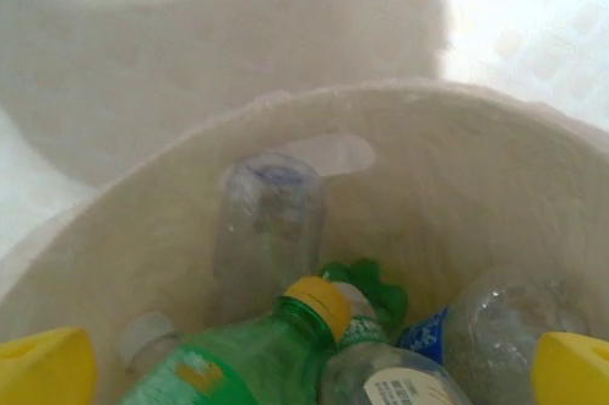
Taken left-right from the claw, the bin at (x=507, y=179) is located eighty-three millimetres right.
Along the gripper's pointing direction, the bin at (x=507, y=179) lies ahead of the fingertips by one hundred seventeen millimetres.
